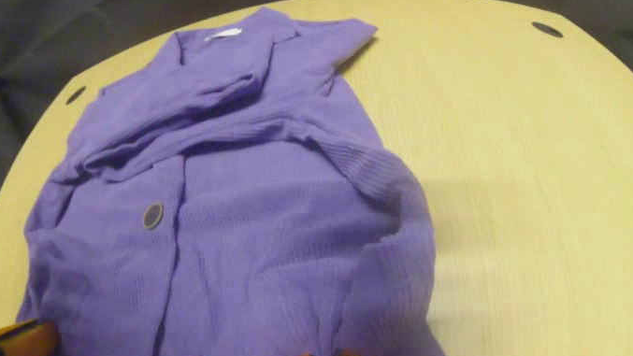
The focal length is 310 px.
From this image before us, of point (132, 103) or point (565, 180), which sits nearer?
point (565, 180)

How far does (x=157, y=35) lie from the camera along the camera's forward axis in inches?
19.22

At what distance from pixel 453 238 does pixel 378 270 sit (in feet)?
0.190

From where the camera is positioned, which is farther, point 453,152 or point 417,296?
point 453,152

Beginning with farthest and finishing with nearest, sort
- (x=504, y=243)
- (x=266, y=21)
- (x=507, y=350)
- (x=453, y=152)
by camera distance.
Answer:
(x=266, y=21) → (x=453, y=152) → (x=504, y=243) → (x=507, y=350)

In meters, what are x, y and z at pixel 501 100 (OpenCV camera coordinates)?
(0.168, -0.090, 0.232)

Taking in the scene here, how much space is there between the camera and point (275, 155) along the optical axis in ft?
0.685

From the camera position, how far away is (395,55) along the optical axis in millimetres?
290

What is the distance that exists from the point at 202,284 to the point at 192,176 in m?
0.091

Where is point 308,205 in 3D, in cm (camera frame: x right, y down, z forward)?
(-0.5, 1.8, 18.0)

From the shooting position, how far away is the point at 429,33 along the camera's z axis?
32.2 centimetres

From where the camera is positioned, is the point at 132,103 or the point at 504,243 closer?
the point at 504,243

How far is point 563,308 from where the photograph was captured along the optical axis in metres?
0.119

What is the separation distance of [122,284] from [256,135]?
5.97 inches

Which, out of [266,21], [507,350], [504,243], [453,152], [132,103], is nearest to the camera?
[507,350]

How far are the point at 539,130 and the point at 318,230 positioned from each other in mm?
214

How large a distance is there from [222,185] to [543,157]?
0.806 feet

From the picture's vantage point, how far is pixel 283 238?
168 millimetres

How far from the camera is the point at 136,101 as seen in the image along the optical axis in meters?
0.259

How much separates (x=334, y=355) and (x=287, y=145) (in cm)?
15.7

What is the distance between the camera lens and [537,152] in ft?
0.630

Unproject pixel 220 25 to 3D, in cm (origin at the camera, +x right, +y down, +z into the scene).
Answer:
(-16.5, -31.0, 44.2)

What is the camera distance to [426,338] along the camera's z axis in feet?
0.418
